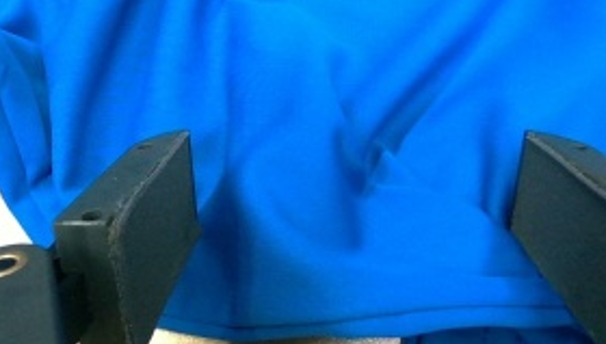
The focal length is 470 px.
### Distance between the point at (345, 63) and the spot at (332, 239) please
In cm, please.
5

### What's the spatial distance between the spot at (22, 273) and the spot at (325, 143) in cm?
7

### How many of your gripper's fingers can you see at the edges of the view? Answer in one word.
Two

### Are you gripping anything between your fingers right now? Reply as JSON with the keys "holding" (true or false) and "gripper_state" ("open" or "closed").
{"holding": false, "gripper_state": "open"}

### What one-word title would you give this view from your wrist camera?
Fabric

